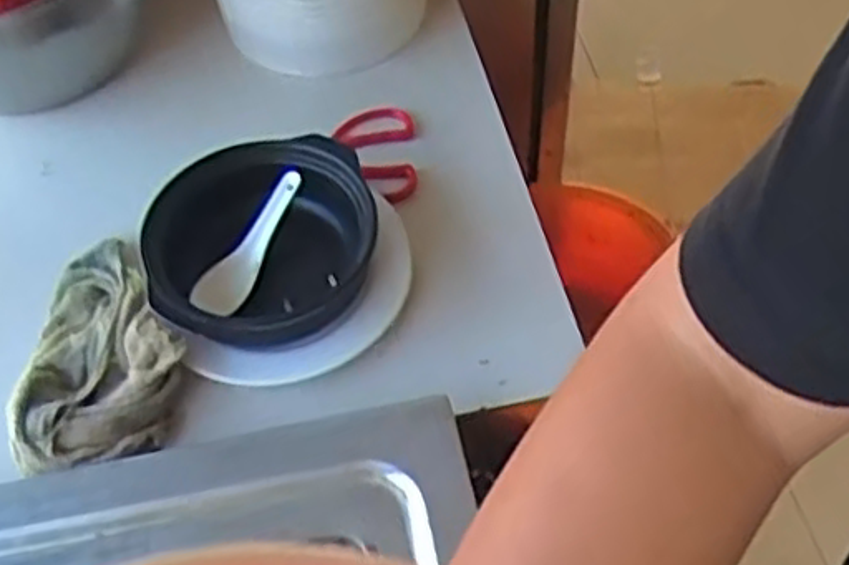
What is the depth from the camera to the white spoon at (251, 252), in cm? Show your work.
Edges: (301, 176), (195, 308)
True size parallel to the image plane ≈ 12.3 cm
Apparent size = √((301 − 195)² + (308 − 176)²) = 169 px
Focal length ≈ 1000 px
Distance from the camera = focal length × true size ÷ apparent size = 1000 × 12.3 ÷ 169 = 72.8 cm
